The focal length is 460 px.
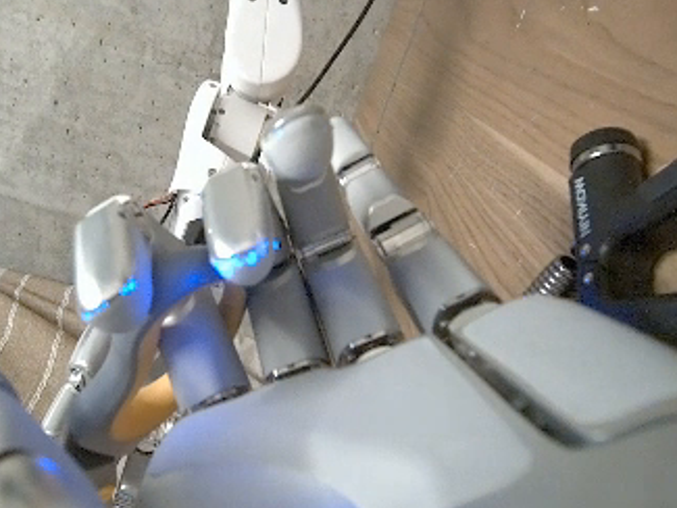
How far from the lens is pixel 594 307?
0.19 m

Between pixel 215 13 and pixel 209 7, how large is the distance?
0.01m

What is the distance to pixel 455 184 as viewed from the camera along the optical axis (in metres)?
0.39

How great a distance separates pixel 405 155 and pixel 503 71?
0.17 meters

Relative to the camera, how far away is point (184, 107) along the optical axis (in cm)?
87.7

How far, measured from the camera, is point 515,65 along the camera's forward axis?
0.35 metres

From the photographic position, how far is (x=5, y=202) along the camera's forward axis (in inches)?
35.96

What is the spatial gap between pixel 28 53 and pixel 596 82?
37.34 inches

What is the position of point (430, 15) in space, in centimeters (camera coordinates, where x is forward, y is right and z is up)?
(59.9, 10.3, 26.5)

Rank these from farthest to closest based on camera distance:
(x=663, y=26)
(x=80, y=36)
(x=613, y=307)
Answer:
(x=80, y=36), (x=663, y=26), (x=613, y=307)

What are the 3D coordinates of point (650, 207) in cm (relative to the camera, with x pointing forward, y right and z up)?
(18.3, 10.1, 1.4)

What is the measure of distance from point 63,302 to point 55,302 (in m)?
0.02

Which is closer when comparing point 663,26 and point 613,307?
point 613,307

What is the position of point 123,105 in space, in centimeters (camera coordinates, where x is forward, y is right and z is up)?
(86.1, -43.1, 27.7)

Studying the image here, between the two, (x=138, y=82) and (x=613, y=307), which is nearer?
(x=613, y=307)

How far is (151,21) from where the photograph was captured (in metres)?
0.81

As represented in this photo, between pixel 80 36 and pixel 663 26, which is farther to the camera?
pixel 80 36

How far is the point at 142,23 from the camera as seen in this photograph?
0.81 meters

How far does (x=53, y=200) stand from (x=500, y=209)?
3.132 feet

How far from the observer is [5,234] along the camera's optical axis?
3.096 feet

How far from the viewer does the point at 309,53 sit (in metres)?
0.85

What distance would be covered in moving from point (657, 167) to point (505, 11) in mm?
228

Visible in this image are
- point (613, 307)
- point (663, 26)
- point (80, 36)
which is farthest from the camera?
point (80, 36)
